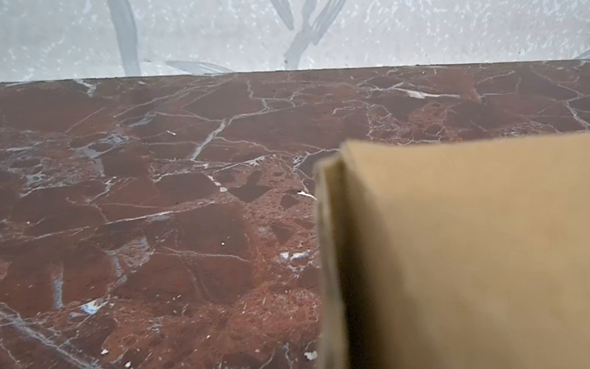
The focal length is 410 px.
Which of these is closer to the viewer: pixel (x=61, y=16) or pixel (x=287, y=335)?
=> pixel (x=287, y=335)
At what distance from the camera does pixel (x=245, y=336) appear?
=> approx. 216 millimeters
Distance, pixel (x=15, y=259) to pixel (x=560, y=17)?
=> approx. 743 millimeters
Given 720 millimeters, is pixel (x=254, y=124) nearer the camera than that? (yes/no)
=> yes
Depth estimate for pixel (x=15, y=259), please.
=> approx. 275 millimeters
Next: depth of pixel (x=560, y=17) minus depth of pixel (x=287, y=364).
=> approx. 410 millimeters
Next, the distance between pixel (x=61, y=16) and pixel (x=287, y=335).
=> approx. 489 millimeters
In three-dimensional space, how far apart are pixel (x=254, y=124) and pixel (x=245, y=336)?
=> approx. 245 millimeters
